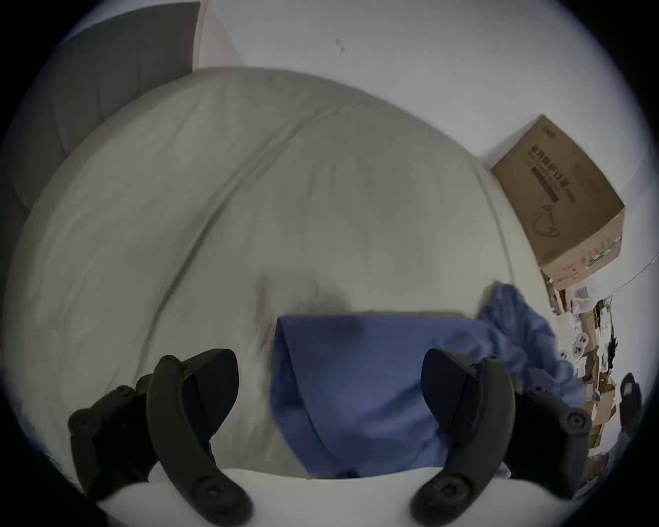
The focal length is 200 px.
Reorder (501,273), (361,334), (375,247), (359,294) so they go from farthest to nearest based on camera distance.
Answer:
1. (501,273)
2. (375,247)
3. (359,294)
4. (361,334)

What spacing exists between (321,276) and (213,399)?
0.379 ft

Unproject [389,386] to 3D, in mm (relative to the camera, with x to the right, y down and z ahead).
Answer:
(47, 95, 128)

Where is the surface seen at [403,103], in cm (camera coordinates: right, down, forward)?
(29.9, -65.7, 58.3)

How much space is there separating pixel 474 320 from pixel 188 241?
0.306m

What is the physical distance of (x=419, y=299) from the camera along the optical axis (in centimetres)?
17.8

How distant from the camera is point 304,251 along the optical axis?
162 millimetres

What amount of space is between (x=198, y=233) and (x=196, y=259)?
0.081ft

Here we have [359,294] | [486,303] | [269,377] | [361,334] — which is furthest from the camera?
[486,303]

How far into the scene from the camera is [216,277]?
12.9 centimetres

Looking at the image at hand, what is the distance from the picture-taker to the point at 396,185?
0.256m

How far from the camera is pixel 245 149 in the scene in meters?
0.201

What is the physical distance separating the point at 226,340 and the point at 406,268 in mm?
173

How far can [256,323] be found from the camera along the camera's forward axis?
124mm

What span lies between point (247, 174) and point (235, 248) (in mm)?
93

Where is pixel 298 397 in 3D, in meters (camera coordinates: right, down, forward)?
(-0.021, 0.088, 0.108)

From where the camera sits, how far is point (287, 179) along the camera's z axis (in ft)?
0.639

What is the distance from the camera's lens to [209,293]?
0.122m

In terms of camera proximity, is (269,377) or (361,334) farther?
(361,334)

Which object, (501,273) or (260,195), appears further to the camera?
(501,273)

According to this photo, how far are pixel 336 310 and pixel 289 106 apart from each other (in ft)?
1.253

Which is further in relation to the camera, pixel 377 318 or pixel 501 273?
pixel 501 273

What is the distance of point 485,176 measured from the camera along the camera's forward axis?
0.565 m
